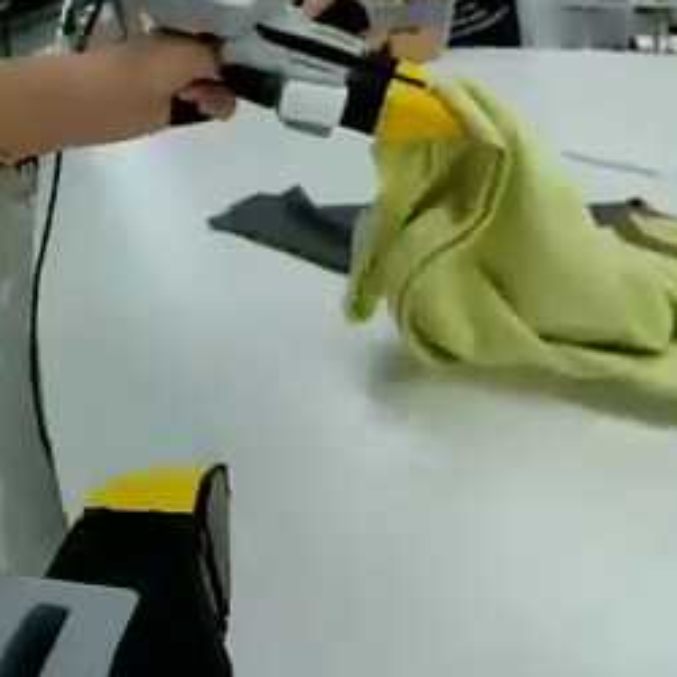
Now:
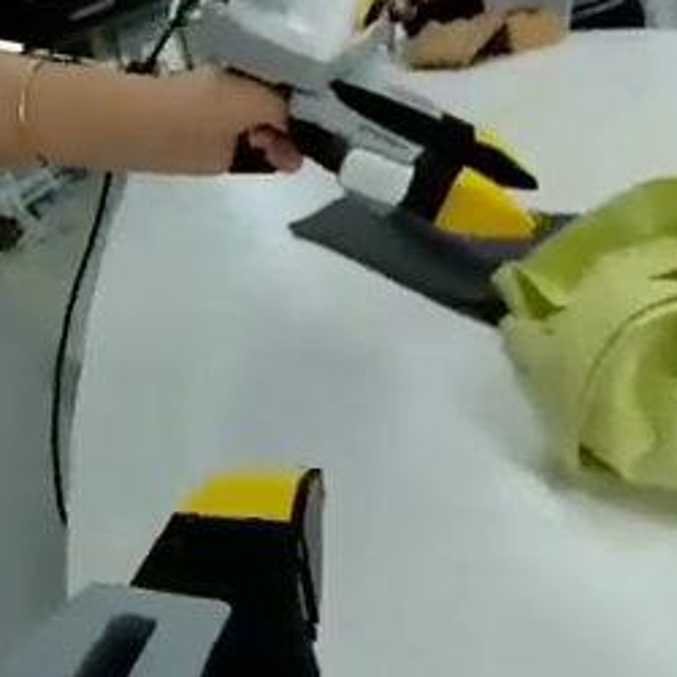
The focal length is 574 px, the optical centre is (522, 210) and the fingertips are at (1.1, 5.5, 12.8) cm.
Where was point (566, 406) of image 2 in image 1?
[400, 299]
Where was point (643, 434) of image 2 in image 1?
[468, 327]
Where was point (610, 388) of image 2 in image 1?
[435, 290]
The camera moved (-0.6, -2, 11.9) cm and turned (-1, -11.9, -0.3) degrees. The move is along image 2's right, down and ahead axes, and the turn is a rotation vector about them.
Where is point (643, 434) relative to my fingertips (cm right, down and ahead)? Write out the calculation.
In image 1: (468, 327)
Lens distortion: too large to triangulate
Depth ≈ 19.4 cm
Right of the camera ≈ 4.4 cm
Down from the camera ≈ 8.1 cm
Offset = (right, down, depth) − fingertips = (4.4, 8.1, 19.4) − (1.1, 5.5, 12.8) = (3.3, 2.6, 6.6) cm
Between the fingers? no
